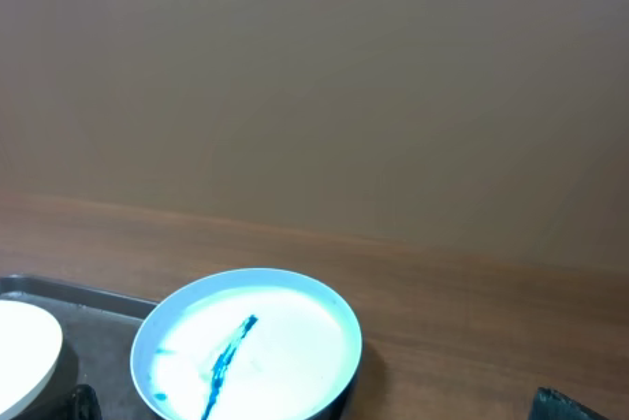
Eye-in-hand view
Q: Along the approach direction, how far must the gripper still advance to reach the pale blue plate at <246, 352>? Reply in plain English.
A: Close to 0.227 meters.
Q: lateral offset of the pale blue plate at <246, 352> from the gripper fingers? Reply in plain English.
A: Looks like 0.058 meters to the left.
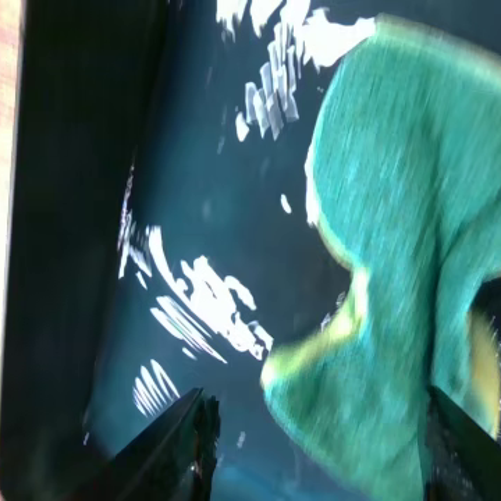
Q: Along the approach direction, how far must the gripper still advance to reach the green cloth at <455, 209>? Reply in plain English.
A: Close to 0.016 meters.
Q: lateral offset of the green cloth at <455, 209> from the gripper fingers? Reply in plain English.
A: Looks like 0.029 meters to the right.
